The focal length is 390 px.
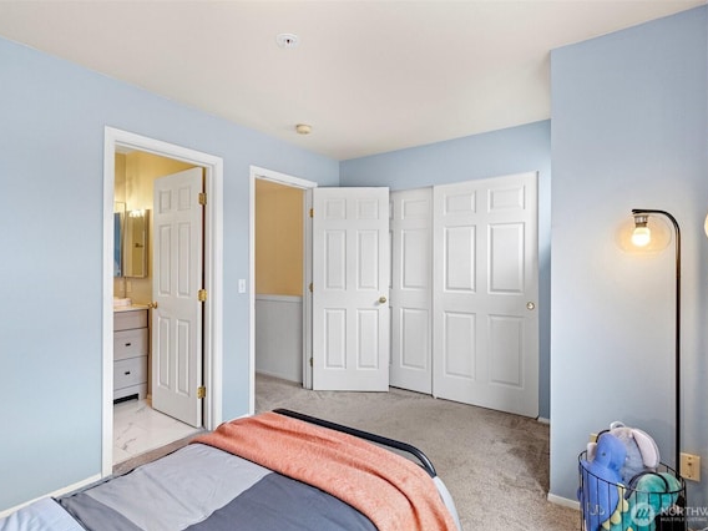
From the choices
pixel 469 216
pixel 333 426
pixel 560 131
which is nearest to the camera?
pixel 333 426

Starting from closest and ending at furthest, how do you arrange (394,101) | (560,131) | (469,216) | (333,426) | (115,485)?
(115,485)
(333,426)
(560,131)
(394,101)
(469,216)

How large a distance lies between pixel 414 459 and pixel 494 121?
261 centimetres

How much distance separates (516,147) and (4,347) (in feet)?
12.0

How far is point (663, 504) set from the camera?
1.55 metres

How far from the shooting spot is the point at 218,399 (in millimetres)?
2981

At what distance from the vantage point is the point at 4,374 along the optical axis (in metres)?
1.91

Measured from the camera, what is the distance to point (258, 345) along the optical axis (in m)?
4.63

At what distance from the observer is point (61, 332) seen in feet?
6.95

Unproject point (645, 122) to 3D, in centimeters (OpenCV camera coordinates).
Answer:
(138, -68, 189)

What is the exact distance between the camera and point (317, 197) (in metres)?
3.92

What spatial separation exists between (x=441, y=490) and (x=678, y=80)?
6.80 feet

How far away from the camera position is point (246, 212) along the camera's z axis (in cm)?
320

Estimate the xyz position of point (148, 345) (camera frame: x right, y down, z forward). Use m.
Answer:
(-1.94, 0.76, 3.67)

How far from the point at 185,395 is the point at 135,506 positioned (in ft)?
6.83

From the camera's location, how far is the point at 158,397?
3.38 metres

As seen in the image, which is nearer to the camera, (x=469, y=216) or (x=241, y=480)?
(x=241, y=480)

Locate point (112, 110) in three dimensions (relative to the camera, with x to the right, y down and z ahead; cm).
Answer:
(-146, -94, 235)

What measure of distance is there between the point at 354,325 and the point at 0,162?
9.48 ft

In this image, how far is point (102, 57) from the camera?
2.13m

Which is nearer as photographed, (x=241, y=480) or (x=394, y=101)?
(x=241, y=480)

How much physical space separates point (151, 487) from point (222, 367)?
1790 mm

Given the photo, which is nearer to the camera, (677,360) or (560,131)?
(677,360)
